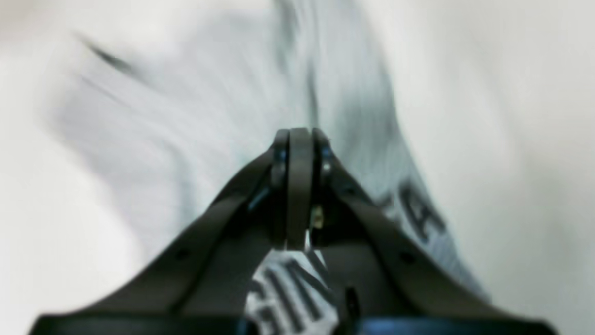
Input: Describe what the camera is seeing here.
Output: The view is blurry and looks past a dark gripper at what appears to be a crumpled grey cloth on a pale surface. There are dark and light stripes near the gripper, and the left side of the picture is especially washed out.
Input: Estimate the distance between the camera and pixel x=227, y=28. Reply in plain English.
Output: The camera sees pixel x=227, y=28 at a depth of 22.9 cm.
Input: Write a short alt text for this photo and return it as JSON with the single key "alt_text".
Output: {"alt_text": "Blurry view of a black gripper over crumpled grey fabric on a pale surface"}
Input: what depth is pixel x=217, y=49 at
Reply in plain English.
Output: As far as I can tell, pixel x=217, y=49 is 22.7 cm from the camera.
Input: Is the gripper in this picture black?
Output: Yes, it's black.
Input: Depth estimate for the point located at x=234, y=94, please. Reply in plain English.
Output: The depth at the point located at x=234, y=94 is 22.2 cm.
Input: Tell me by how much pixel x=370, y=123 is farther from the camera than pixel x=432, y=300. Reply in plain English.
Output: The range offset of pixel x=370, y=123 beyond pixel x=432, y=300 is 16.0 cm.
